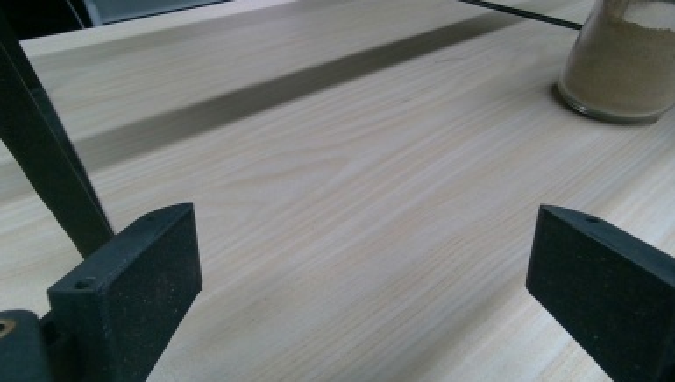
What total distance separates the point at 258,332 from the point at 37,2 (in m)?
2.154

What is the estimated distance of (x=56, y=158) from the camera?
9.8 centimetres

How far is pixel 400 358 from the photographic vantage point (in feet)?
0.371

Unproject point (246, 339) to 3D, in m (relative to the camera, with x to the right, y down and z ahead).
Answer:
(-0.028, 0.046, 0.116)

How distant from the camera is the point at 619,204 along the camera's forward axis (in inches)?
6.73

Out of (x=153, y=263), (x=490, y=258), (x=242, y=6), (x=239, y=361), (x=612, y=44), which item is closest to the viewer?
(x=153, y=263)

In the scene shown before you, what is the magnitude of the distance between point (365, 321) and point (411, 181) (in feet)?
0.255

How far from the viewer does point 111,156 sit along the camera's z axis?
192 millimetres

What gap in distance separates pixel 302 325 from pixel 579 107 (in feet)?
0.697

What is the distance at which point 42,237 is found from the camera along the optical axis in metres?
0.148

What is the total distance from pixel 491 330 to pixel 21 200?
19.5cm

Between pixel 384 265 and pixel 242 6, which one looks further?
pixel 242 6

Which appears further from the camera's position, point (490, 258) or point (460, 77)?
point (460, 77)

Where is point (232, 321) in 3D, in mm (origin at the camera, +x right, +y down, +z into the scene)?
(-34, 42, 121)

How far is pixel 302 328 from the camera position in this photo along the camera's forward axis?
120 mm

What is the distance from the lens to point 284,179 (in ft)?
0.585

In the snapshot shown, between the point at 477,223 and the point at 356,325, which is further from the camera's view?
the point at 477,223

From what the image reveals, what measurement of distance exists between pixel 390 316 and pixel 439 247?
0.038 meters

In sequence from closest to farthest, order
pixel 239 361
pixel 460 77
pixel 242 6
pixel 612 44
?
pixel 239 361
pixel 612 44
pixel 460 77
pixel 242 6

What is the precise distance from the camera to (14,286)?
0.129 meters

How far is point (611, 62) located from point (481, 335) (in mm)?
183

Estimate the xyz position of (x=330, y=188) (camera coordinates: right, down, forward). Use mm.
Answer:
(-3, -1, 174)

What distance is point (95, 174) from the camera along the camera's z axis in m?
0.181
